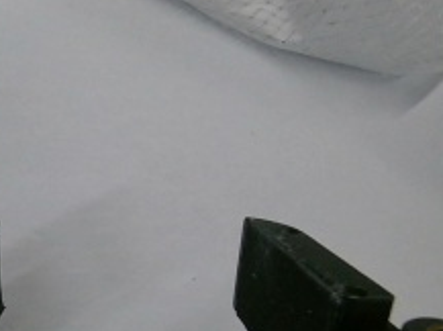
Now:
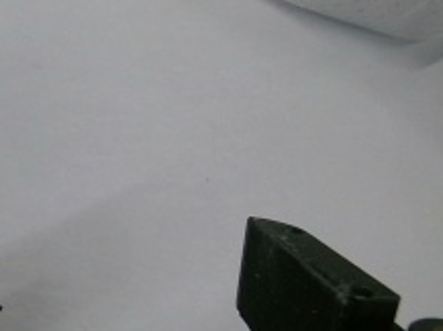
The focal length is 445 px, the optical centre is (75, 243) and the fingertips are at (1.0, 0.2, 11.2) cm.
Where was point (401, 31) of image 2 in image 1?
[390, 68]
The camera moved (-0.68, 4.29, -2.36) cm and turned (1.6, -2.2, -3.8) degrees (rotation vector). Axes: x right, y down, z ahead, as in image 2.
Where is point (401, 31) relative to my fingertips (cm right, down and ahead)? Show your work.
In image 1: (390, 68)
Lens distortion: small
Without the rotation = (390, 68) rotated by (-1.6, 2.2, 3.8) degrees = (424, 99)
Shift in y = 99 − 31 = 68 px
Pixels from centre = 99 − 243 = -144 px
Depth = (focal length × move down − pixels from centre × move ahead) ÷ shift = (445 × 4.29 − (-144) × (-2.36)) ÷ 68 = (1909.05 − 339.84) ÷ 68 = 1569.21 ÷ 68 = 23.1 cm
Right of the camera ≈ 17.1 cm
Down from the camera ≈ -11.1 cm
Offset = (right, down, depth) − fingertips = (17.1, -11.1, 23.1) − (1.0, 0.2, 11.2) = (16.1, -11.3, 11.9) cm
Is that point where the fingertips would close? no
